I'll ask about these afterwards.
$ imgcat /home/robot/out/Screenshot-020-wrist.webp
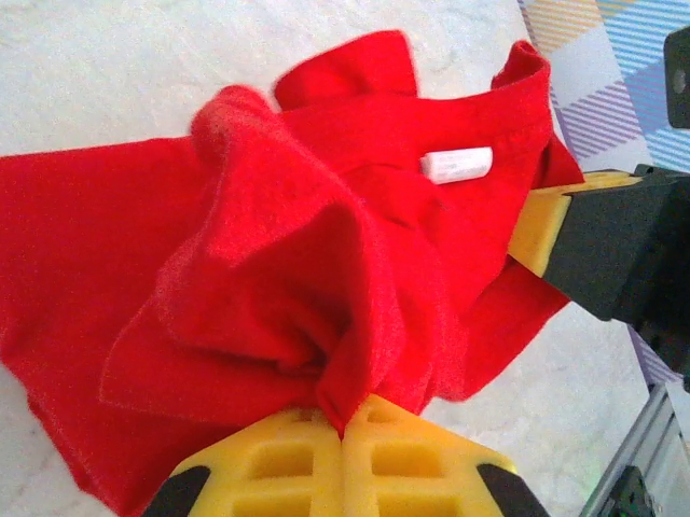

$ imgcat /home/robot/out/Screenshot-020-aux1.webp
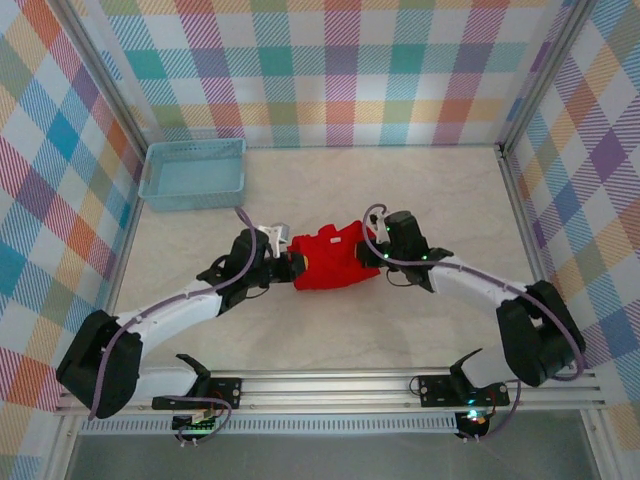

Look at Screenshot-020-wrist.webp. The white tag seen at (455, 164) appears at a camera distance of 14.2 cm.
